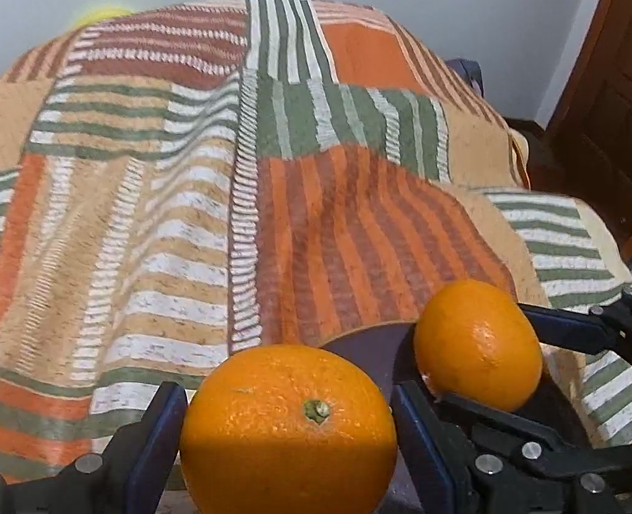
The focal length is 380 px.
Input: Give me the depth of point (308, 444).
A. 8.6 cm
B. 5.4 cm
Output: A
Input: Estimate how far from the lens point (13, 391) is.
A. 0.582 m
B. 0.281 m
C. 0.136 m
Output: C
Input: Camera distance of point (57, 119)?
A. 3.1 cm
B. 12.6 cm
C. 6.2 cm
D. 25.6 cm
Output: D
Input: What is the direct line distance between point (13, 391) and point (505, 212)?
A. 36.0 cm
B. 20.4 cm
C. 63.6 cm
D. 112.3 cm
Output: A
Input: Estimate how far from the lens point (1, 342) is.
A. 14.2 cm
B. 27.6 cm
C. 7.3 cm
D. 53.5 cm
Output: A
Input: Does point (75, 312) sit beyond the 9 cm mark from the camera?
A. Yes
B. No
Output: A
